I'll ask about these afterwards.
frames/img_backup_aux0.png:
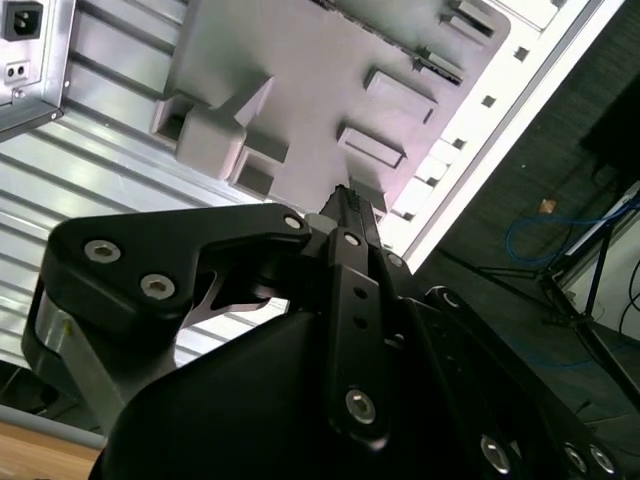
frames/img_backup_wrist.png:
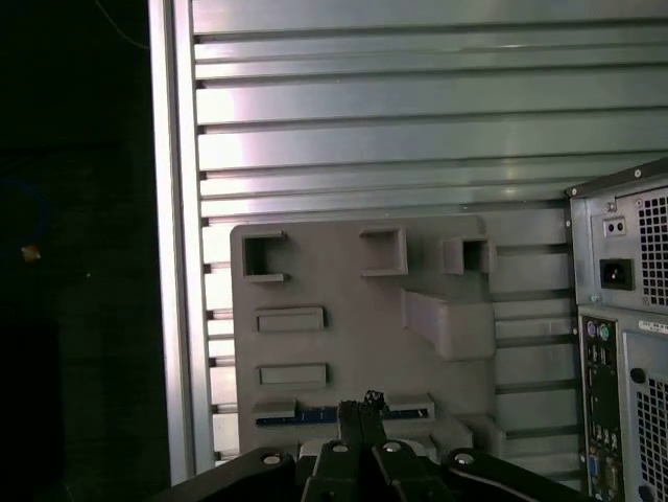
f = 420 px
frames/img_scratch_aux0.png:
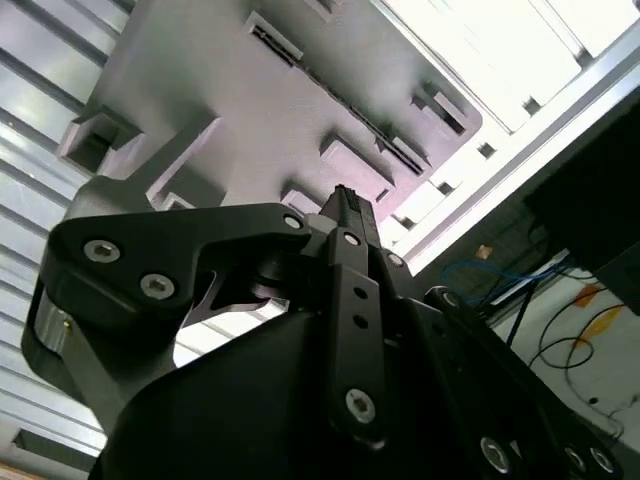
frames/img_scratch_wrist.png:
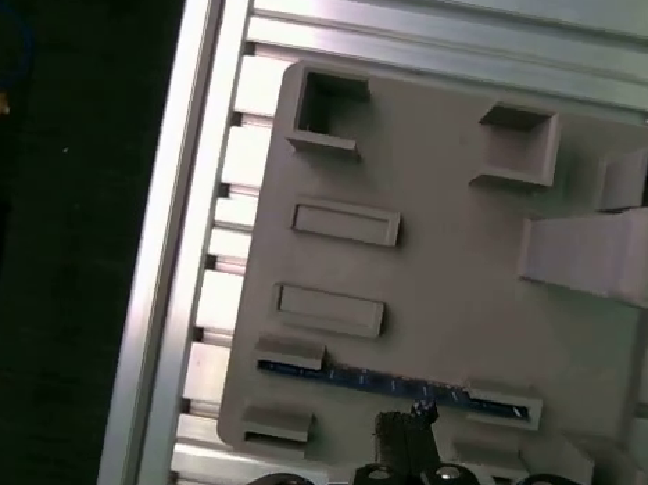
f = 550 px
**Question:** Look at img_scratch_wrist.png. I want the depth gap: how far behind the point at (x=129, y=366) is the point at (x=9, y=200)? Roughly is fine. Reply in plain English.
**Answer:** Relative to the camera, the point at (x=9, y=200) is deeper than the point at (x=129, y=366) by 86 cm.

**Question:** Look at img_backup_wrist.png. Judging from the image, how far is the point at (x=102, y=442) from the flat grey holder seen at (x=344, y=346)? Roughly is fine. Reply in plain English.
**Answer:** The distance from the point at (x=102, y=442) to the flat grey holder seen at (x=344, y=346) is 111 cm.

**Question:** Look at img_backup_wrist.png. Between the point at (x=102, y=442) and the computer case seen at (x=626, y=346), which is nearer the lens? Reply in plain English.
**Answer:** Between the computer case seen at (x=626, y=346) and the point at (x=102, y=442), the one more in the foreground is the computer case seen at (x=626, y=346).

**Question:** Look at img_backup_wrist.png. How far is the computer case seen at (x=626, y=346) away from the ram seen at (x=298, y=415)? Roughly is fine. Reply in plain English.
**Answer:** A string stretched from the computer case seen at (x=626, y=346) to the ram seen at (x=298, y=415) would measure 25 cm.

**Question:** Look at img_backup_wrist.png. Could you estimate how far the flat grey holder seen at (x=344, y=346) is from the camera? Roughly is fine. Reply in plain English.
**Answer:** The flat grey holder seen at (x=344, y=346) has a depth from the camera of 35 cm.

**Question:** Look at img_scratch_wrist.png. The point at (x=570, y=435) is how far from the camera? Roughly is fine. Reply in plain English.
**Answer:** The point at (x=570, y=435) appears at a camera distance of 28 cm.

